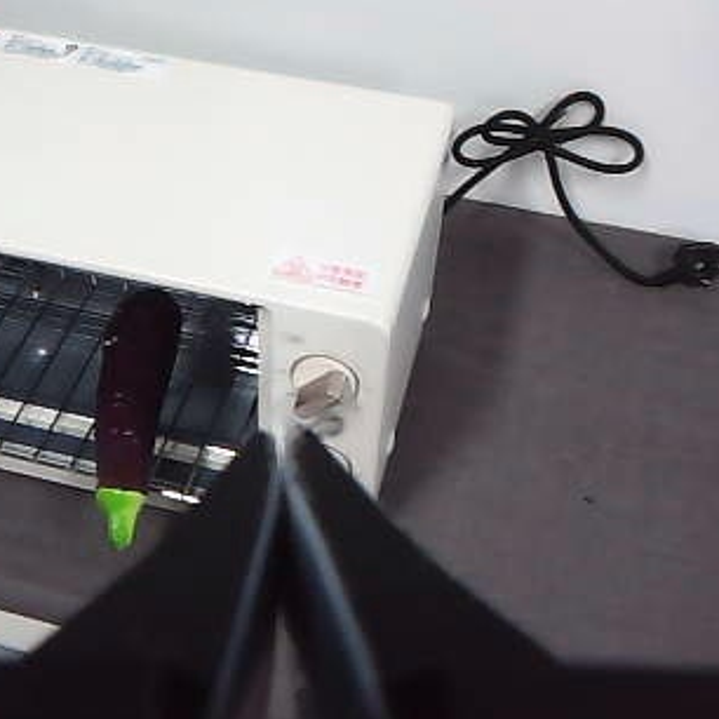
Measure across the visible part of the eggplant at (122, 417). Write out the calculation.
Actual size ≈ 3.6 cm
Endpoints: (96, 414), (159, 422)
Size in pixels = √((159 - 96)² + (422 - 414)²) = 64 px
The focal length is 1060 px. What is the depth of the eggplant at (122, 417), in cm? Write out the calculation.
Distance = focal length × actual size / size in pixels = 1060 × 3.6 / 64 = 59.6 cm
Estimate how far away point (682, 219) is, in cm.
89.5
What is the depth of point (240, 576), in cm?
9.2
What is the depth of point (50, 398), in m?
0.694
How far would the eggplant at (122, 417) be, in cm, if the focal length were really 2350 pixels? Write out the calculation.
Distance = focal length × actual size / size in pixels = 2350 × 3.6 / 64 = 132.2 cm
